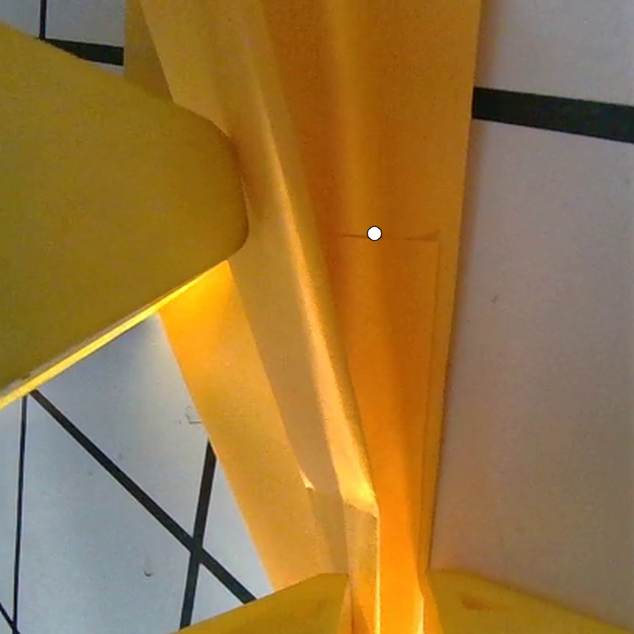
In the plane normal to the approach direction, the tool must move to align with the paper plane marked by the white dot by 0.2 cm to the left and 5.1 cm up.
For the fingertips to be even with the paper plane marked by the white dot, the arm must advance 2.2 cm.
